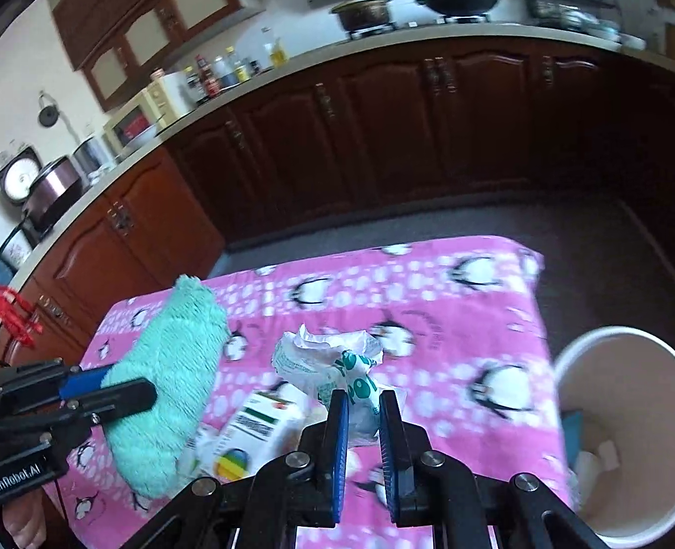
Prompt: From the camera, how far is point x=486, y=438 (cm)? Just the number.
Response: 17.9

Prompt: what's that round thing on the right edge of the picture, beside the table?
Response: a white trash bin

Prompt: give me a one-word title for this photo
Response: cleanup

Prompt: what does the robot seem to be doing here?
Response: it seems to be clearing trash off a table and wiping it down.

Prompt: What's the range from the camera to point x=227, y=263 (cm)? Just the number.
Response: 156.5

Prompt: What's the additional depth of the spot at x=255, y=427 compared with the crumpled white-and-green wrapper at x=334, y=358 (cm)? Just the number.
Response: 10.0

